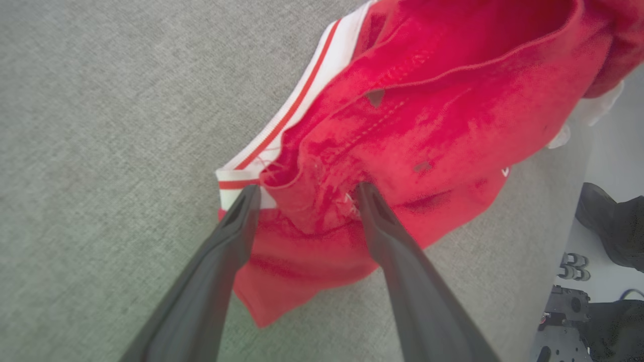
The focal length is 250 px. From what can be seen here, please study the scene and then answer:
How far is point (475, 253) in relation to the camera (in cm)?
14.2

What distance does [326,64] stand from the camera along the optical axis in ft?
0.42

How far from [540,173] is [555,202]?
0.086 feet

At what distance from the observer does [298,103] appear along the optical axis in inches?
4.89

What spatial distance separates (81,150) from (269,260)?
95mm

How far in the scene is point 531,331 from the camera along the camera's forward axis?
0.15 meters

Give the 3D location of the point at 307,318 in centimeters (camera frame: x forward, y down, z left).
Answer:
(10.9, 6.6, 0.6)

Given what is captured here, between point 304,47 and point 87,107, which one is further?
point 304,47

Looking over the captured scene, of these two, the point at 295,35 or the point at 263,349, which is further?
the point at 295,35

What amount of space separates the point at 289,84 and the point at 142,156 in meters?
0.08

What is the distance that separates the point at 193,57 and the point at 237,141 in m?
0.05

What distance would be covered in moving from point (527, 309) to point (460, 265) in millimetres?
65

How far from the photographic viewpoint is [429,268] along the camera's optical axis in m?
0.07

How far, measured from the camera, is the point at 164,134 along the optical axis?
0.366 ft

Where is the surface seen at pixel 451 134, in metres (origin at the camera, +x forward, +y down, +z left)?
(0.091, -0.014, -0.049)

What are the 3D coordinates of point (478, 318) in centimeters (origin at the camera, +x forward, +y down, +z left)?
(13.7, 8.4, -9.2)

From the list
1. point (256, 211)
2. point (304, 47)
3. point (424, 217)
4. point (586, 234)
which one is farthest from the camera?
point (586, 234)

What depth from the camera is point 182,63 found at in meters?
0.12

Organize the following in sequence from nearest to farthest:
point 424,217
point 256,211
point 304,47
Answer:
point 256,211
point 424,217
point 304,47

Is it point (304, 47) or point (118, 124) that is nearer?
point (118, 124)

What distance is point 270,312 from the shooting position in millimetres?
104

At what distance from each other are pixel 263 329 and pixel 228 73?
12.2cm

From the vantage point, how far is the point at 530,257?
0.517 feet
